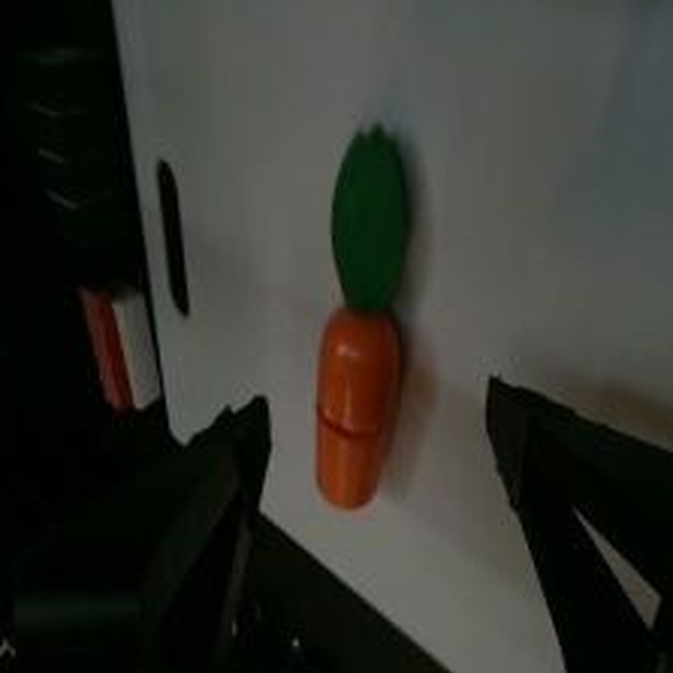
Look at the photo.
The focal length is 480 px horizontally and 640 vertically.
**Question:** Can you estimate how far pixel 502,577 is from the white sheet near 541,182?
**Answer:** 143 millimeters

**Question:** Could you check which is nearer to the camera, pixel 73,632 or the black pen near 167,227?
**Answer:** Pixel 73,632

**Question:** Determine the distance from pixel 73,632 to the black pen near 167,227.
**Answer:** 268 millimeters

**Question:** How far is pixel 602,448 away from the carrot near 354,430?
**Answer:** 124 millimeters

